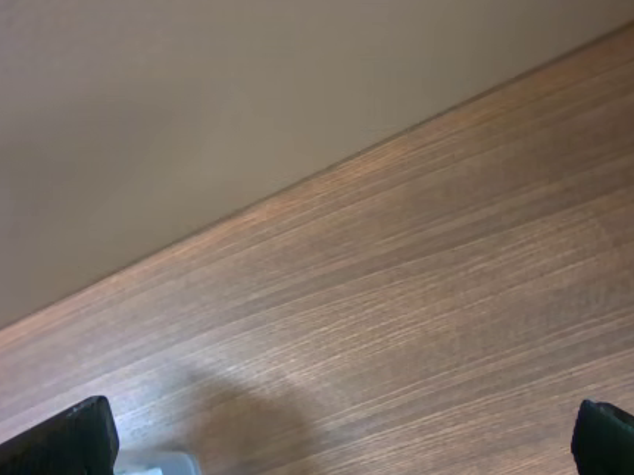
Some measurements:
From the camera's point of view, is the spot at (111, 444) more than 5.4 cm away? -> Yes
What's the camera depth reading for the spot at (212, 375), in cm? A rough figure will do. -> Approx. 43 cm
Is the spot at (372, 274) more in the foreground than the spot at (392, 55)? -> No
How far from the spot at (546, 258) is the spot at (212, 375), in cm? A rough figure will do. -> Approx. 31 cm
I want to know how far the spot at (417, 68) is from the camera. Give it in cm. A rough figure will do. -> Approx. 38 cm
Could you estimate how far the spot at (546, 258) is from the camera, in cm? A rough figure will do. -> Approx. 37 cm
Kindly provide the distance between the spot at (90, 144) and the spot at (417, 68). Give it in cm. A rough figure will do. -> Approx. 25 cm
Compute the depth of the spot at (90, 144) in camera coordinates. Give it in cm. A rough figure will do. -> Approx. 34 cm
